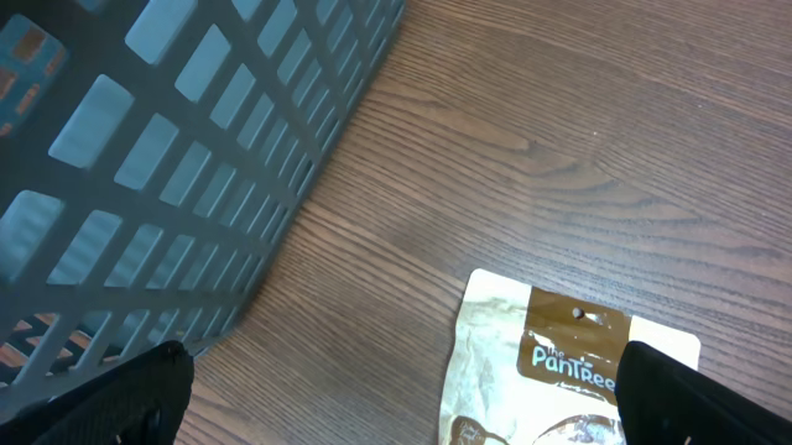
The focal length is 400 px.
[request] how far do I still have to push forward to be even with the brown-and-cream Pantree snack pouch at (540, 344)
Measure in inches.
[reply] It's 5.1 inches.
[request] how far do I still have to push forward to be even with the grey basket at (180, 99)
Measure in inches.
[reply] It's 2.9 inches.
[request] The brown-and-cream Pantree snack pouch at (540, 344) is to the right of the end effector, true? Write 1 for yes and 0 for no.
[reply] 1
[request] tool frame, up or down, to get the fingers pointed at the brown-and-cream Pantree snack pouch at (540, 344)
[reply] Move the gripper down.
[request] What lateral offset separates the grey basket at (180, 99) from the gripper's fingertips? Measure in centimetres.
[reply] Maybe 7.5 centimetres left.
